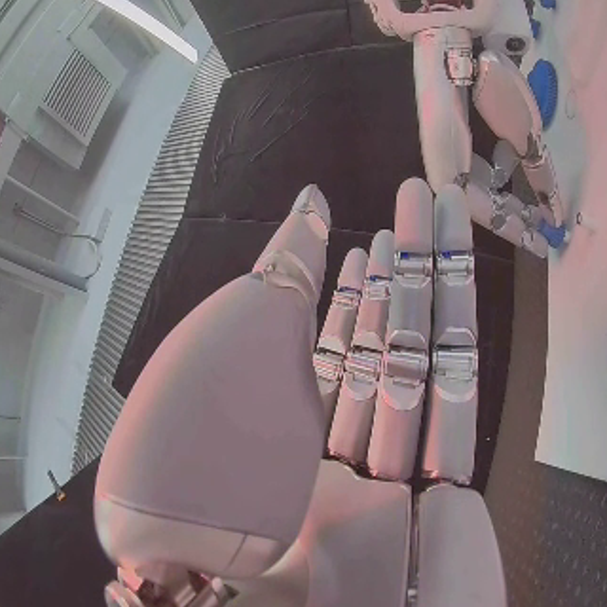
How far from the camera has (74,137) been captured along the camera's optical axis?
1314 mm

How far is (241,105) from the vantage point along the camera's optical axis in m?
1.136

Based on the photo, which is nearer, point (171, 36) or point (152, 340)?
point (152, 340)

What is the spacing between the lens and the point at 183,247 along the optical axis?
3.464ft

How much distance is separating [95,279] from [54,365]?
653 mm

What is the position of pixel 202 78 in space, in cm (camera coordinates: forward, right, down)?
(140.3, -65.4, -122.9)

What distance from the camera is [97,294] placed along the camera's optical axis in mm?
1238

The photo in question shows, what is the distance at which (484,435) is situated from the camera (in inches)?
23.27

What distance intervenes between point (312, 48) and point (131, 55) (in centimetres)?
193.2

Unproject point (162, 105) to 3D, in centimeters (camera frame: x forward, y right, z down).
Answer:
(148.7, -100.1, -117.7)

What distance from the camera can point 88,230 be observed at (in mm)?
1415

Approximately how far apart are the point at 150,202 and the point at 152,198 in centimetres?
2.1

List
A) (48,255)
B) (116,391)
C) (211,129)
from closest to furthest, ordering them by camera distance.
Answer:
(116,391), (211,129), (48,255)

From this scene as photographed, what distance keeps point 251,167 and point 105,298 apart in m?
1.039

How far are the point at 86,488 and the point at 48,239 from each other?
194.5cm

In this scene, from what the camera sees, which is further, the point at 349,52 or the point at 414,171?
the point at 349,52

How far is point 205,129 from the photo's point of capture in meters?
1.238

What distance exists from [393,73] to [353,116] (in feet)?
0.939

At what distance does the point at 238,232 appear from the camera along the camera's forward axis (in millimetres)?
974

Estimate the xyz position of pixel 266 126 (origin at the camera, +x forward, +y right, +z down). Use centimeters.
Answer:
(104.7, -15.4, -64.0)

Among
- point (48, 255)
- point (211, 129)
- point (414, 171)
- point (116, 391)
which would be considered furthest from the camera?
point (48, 255)

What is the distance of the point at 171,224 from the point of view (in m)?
1.156
